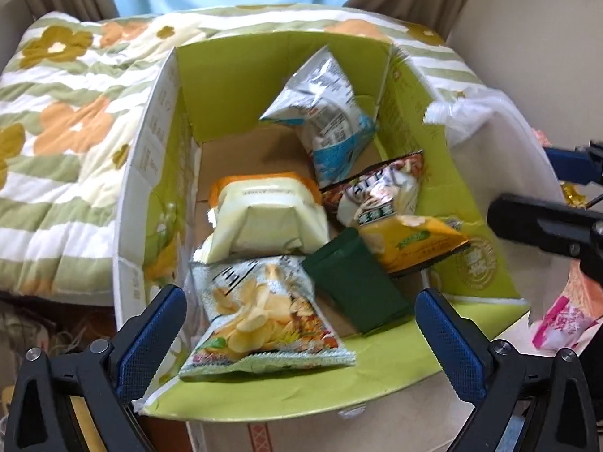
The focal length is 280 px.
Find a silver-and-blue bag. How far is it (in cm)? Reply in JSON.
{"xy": [325, 115], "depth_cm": 24.8}
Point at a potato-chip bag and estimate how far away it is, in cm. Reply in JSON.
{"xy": [264, 321], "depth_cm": 16.2}
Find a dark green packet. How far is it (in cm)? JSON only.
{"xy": [356, 279], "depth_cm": 20.5}
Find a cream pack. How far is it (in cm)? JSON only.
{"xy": [266, 223], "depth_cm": 21.6}
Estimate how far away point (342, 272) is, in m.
0.206
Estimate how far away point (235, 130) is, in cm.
31.5
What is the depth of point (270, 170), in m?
0.302
